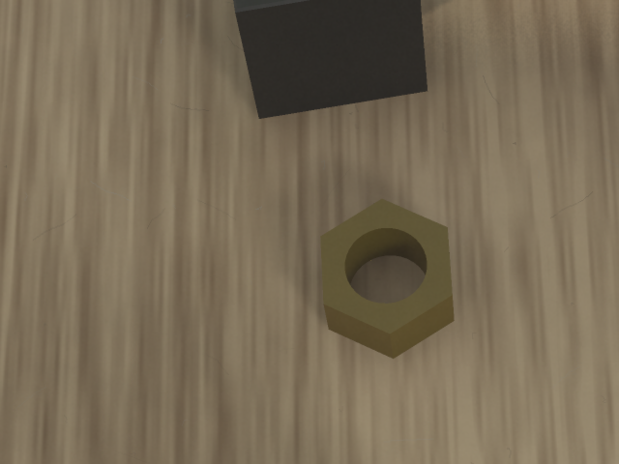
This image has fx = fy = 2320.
distance the nut at (373, 242) to the point at (350, 35): 0.06 m
sensor-to-nut at (373, 242) distance: 0.71 m
estimated depth of the point at (118, 367): 0.71 m
measured depth of the point at (45, 22): 0.76 m
